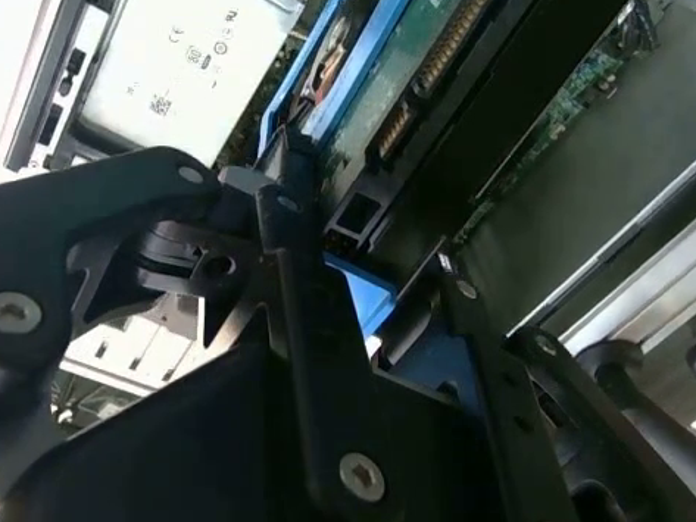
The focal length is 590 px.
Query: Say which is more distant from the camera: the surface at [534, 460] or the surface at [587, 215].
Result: The surface at [587, 215].
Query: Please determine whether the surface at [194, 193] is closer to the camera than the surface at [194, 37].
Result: Yes.
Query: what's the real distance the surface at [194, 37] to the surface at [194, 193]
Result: 8.4 inches.
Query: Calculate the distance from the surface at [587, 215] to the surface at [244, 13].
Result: 10.5 inches.
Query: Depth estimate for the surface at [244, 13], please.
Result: 11.0 inches.
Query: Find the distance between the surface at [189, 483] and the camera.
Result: 2.5 inches.
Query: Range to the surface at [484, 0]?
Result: 4.0 inches.
